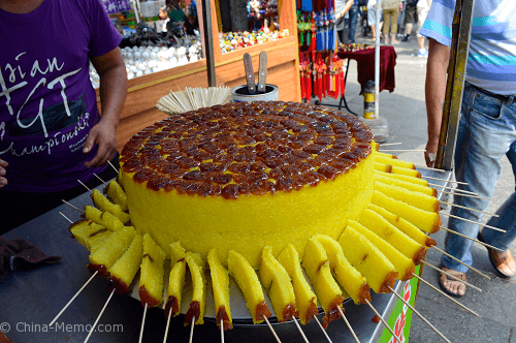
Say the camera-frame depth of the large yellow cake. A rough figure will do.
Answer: Roughly 93 cm.
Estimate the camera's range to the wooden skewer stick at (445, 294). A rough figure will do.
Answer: Roughly 77 cm.
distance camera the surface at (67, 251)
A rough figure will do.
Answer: Roughly 116 cm.
